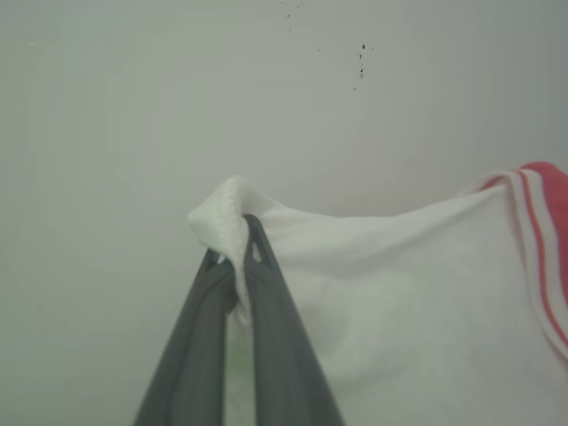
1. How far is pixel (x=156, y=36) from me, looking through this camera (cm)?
32.0 centimeters.
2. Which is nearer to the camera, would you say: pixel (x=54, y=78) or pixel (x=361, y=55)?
Pixel (x=54, y=78).
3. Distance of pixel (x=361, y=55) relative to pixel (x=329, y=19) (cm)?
6.2 centimeters.
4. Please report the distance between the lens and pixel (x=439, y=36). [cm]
39.3 centimeters.
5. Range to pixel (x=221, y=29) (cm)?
33.7 centimeters.
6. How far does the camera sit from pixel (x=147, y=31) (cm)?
31.6 centimeters.
